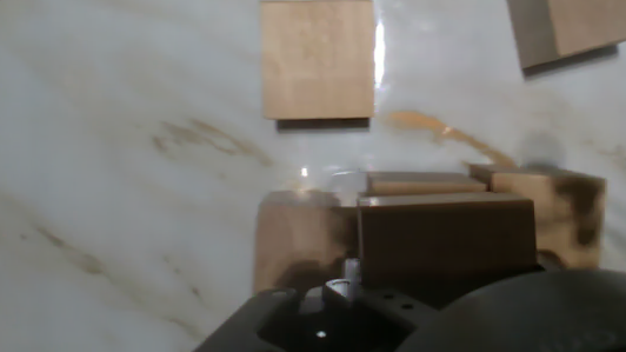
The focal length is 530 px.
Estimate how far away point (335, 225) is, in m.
0.270
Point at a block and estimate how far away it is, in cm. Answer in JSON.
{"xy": [319, 32], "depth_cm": 26.9}
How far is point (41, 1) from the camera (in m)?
0.325
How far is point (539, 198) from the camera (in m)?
0.271
